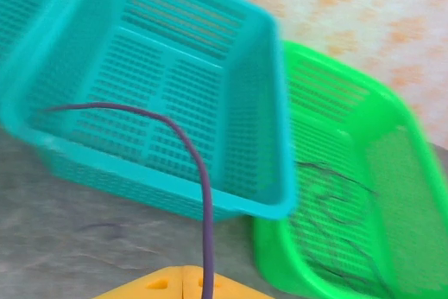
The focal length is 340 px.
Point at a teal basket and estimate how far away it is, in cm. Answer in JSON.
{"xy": [133, 32], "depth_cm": 51.7}
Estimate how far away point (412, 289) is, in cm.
40.8
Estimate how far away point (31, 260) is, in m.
0.30
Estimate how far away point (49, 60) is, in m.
0.31
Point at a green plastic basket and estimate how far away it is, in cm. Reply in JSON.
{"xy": [367, 245], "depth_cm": 45.7}
